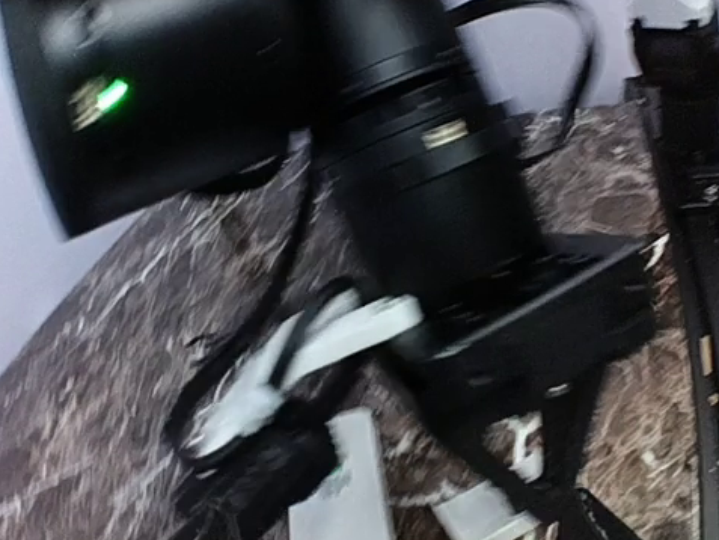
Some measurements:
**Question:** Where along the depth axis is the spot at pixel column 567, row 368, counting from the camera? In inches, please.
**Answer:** 4 in

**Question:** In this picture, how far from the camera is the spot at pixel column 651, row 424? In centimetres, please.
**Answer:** 24 cm

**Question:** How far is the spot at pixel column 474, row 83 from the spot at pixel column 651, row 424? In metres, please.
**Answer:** 0.22 m

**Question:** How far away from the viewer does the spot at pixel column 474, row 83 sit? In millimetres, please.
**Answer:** 127 mm

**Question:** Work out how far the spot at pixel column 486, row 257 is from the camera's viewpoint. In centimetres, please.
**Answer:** 13 cm

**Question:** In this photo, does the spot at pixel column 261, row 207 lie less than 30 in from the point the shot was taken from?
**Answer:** Yes

